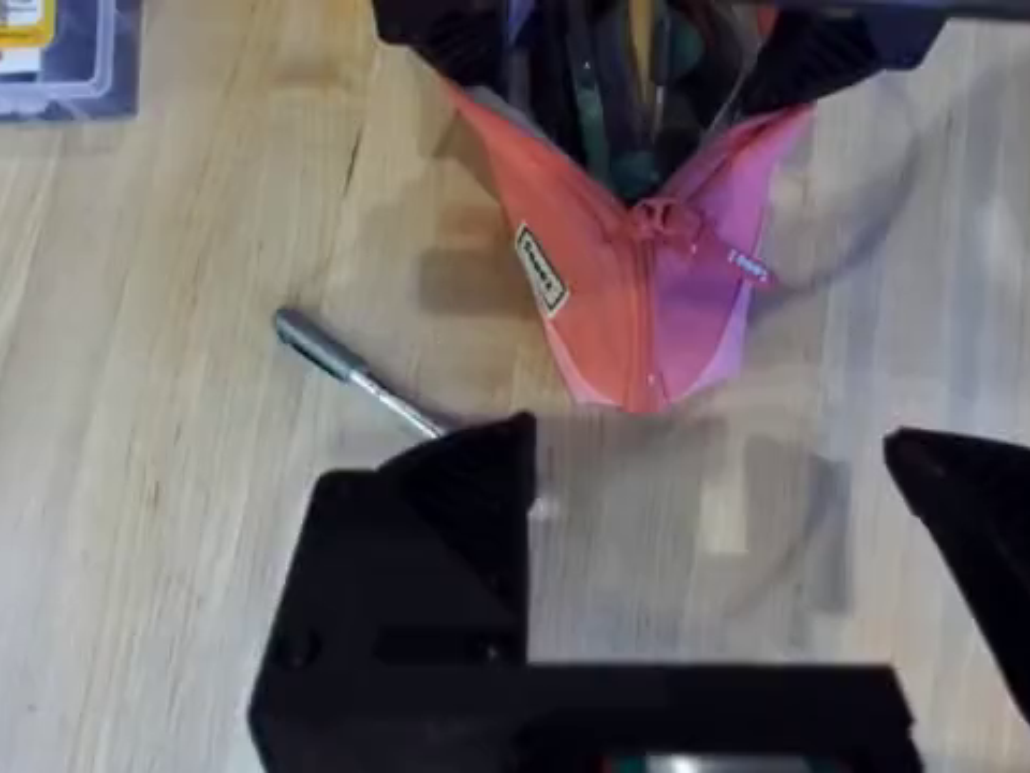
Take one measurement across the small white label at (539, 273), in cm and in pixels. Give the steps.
Real size ~ 3.4 cm
Edge pixels: (516, 235), (561, 308)
Size in pixels = sqrt((561 - 516)**2 + (308 - 235)**2) = 86 px
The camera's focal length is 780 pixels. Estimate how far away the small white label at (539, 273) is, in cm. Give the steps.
Distance from the camera = focal length * real size / size in pixels = 780 * 3.4 / 86 = 30.8 cm
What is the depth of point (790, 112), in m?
0.285
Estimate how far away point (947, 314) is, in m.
0.355
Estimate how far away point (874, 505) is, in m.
0.343
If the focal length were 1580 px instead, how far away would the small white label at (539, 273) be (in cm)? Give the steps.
Distance from the camera = focal length * real size / size in pixels = 1580 * 3.4 / 86 = 62.5 cm
